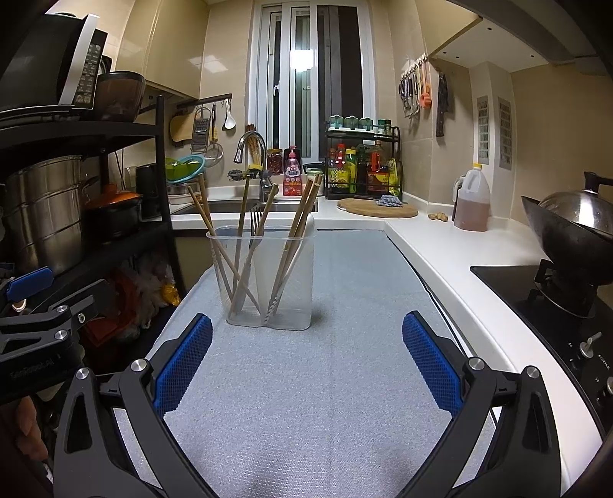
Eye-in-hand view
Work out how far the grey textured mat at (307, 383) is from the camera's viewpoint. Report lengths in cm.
25.7 cm
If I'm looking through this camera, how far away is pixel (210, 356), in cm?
29.0 cm
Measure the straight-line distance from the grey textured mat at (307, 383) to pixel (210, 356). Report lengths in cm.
14.1 cm
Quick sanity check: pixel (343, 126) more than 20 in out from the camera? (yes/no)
Yes
